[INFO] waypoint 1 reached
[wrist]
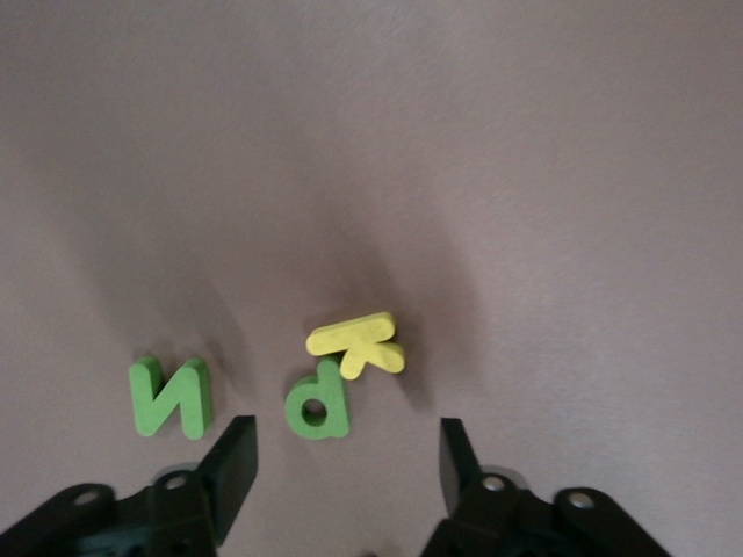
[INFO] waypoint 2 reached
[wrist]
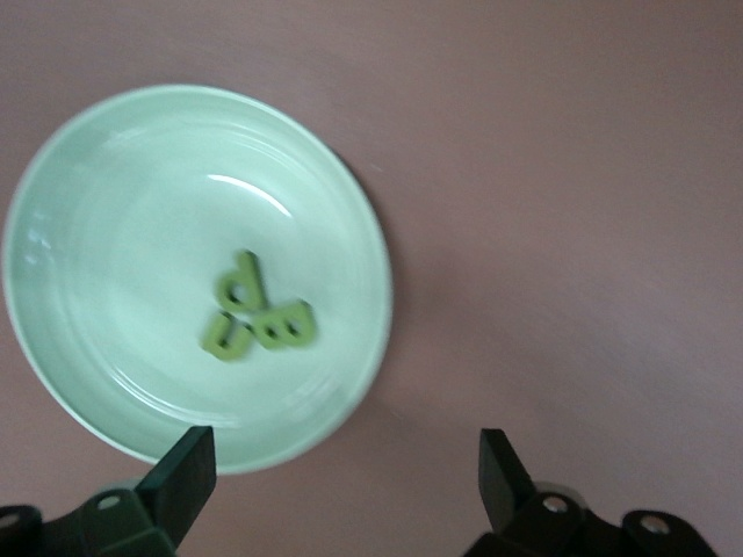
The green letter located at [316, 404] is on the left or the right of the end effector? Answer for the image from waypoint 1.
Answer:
left
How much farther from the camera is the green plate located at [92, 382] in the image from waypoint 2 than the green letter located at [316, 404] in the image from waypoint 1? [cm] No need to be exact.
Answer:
7cm
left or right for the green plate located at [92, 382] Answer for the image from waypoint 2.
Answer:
left
